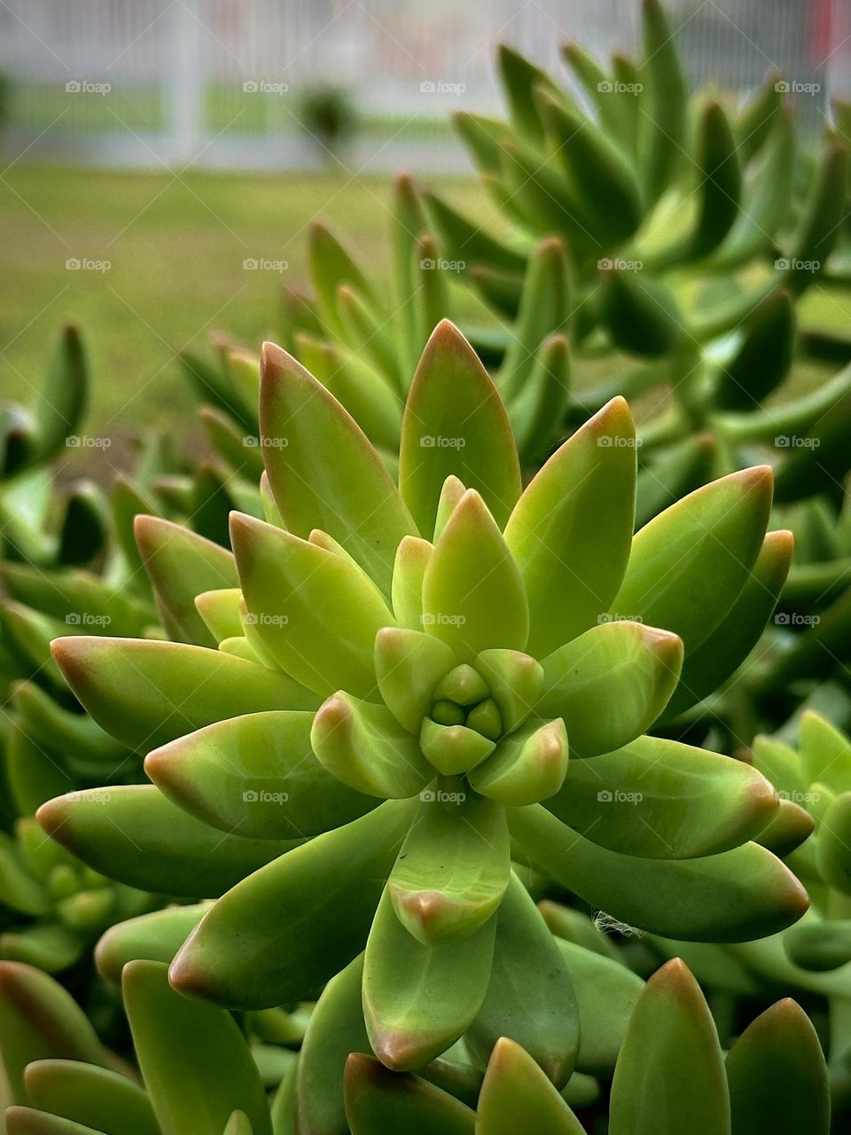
Q: What is the depth value of the thick fleshy leaf near 668,884?
A) 0.063 m
B) 0.120 m
C) 0.430 m
D) 0.227 m
A: D) 0.227 m
Q: the green succulent rosette near 437,714 how wide
A) 0.213 m
B) 0.454 m
C) 0.100 m
A: C) 0.100 m
